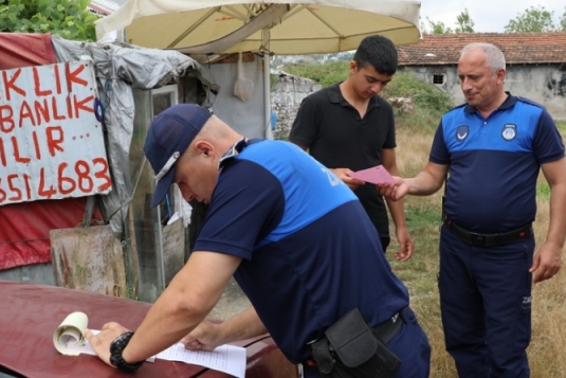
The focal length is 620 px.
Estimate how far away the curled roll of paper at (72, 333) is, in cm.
184.7
